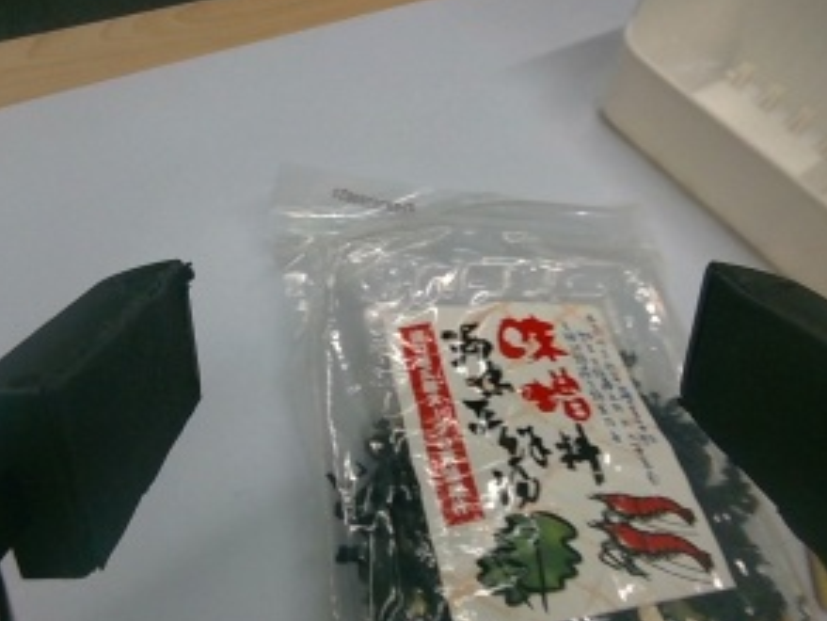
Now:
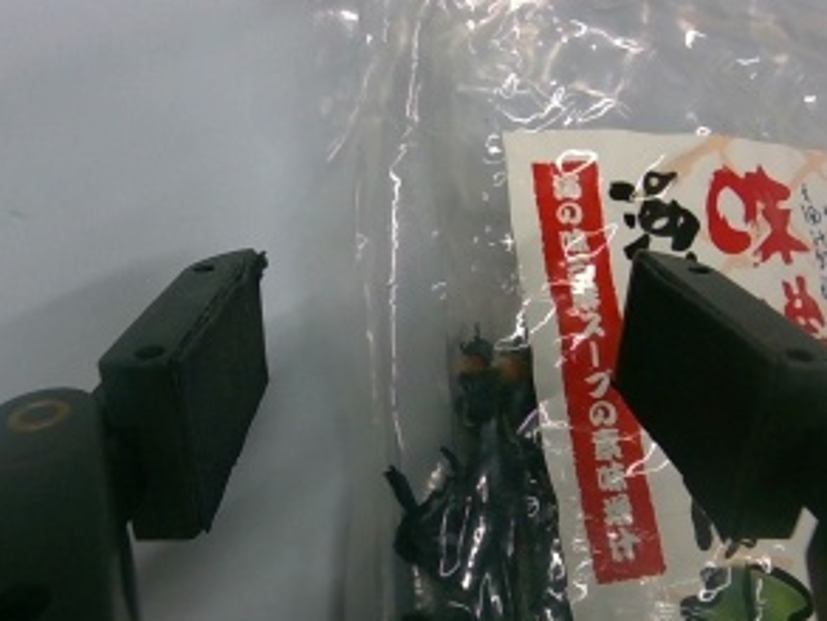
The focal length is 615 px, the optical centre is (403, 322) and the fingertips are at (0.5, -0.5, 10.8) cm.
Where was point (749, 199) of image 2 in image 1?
[525, 331]
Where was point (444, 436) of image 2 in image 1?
[360, 456]
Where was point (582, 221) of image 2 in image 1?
[427, 351]
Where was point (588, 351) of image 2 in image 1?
[432, 410]
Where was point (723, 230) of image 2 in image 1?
[508, 347]
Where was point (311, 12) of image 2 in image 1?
[282, 275]
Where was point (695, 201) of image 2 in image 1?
[490, 335]
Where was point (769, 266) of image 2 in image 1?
[539, 363]
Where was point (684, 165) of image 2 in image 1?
[481, 318]
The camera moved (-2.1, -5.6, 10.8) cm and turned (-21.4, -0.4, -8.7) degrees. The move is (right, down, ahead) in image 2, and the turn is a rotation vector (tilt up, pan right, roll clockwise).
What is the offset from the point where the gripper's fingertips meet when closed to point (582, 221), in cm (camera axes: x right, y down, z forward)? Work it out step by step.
Match in image 1: (427, 351)
Lens distortion: small
Corrected for the turn = (427, 351) rotated by (21.4, 0.4, 8.7) degrees = (446, 119)
Disparity in x = 446 - 582 = -136 px
Pixels from centre = 446 - 403 = 43 px
Depth = (focal length · move right - pixels from centre · move ahead) / disparity = (615 · (-2.1) - 43 · 10.8) / (-136) = (-1291.5 - 464.4) / (-136) = -1755.9 / (-136) = 12.9 cm
Right of the camera = (x - centre x) · depth / focal length = (582 - 403) · 12.9 / 615 = 3.8 cm
Down from the camera = (y - centre y) · depth / focal length = (221 - 322) · 12.9 / 615 = -2.1 cm
Offset = (right, down, depth) - fingertips = (3.8, -2.1, 12.9) - (0.5, -0.5, 10.8) = (3.3, -1.6, 2.1) cm
If I closed now, would that point be between the fingertips? no
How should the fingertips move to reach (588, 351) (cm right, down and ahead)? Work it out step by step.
Match in image 1: (432, 410)
Lens distortion: small
Corrected for the turn = (432, 410) rotated by (21.4, 0.4, 8.7) degrees = (441, 182)
Disparity in y = 182 - 351 = -169 px
Pixels from centre = 182 - 322 = -140 px
Depth = (focal length · move down - pixels from centre · move ahead) / disparity = (615 · (-5.6) - (-140) · 10.8) / (-169) = (-3444 - (-1512)) / (-169) = -1932 / (-169) = 11.4 cm
Right of the camera = (x - centre x) · depth / focal length = (588 - 403) · 11.4 / 615 = 3.4 cm
Down from the camera = (y - centre y) · depth / focal length = (351 - 322) · 11.4 / 615 = 0.5 cm
Offset = (right, down, depth) - fingertips = (3.4, 0.5, 11.4) - (0.5, -0.5, 10.8) = (2.9, 1.0, 0.6) cm
If I closed now, would that point be between the fingertips? maybe
